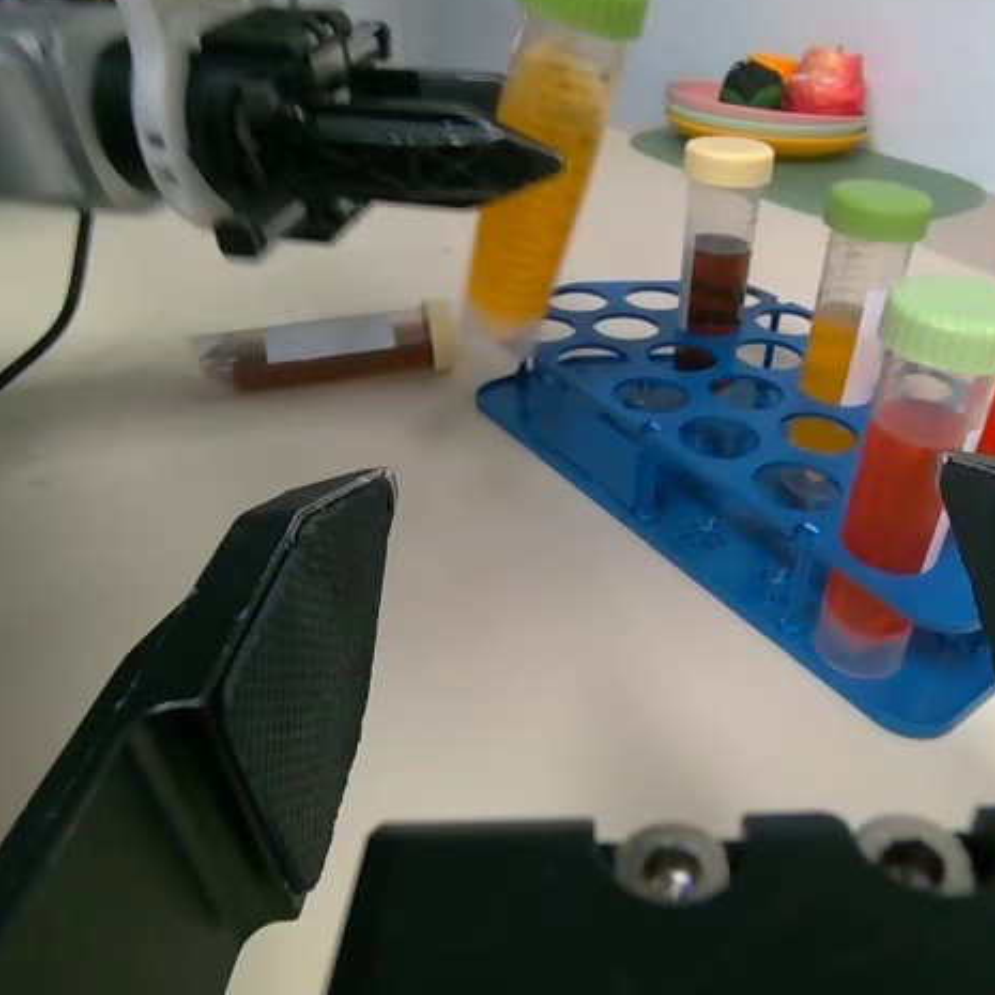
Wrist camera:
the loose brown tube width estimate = 3 cm
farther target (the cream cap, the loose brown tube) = the loose brown tube
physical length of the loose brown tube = 11 cm
